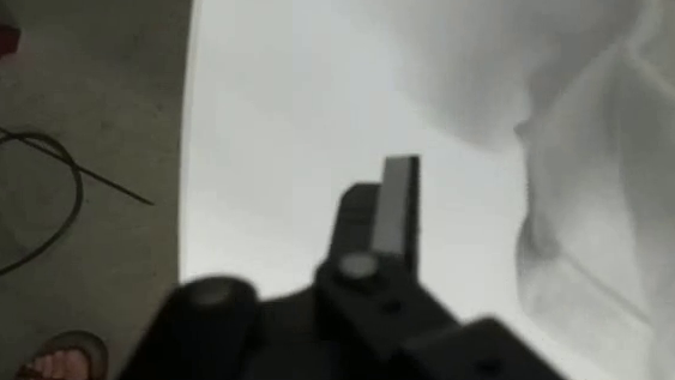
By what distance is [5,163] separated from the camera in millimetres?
1375

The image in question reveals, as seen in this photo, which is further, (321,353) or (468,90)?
(468,90)

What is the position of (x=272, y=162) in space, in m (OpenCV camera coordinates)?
(-0.014, -0.007, 0.205)

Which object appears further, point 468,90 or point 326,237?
point 326,237

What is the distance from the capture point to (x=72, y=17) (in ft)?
4.15

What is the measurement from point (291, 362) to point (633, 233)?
0.09 m

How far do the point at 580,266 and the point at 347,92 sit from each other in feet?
0.20

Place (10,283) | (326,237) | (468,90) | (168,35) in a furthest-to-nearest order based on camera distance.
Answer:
(10,283) → (168,35) → (326,237) → (468,90)

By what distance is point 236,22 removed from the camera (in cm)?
19.7

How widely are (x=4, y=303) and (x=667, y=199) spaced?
1416 millimetres

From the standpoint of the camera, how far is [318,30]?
19.1 cm

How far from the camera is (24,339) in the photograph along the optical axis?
1.46m

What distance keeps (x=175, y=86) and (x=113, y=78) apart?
94 mm

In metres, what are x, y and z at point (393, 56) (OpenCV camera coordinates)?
(0.012, -0.029, 0.187)

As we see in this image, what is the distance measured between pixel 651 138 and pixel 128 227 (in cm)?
123.2

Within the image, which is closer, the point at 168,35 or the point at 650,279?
the point at 650,279

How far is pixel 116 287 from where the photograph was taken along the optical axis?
138.0 centimetres

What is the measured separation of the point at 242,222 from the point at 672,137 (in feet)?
0.33

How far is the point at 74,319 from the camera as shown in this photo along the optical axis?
1.42m

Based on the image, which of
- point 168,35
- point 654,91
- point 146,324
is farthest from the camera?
point 168,35

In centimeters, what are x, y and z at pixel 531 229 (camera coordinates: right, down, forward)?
(4.1, 0.8, 18.5)

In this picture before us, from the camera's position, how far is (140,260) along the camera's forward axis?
4.450ft

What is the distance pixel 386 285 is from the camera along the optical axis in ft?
0.39
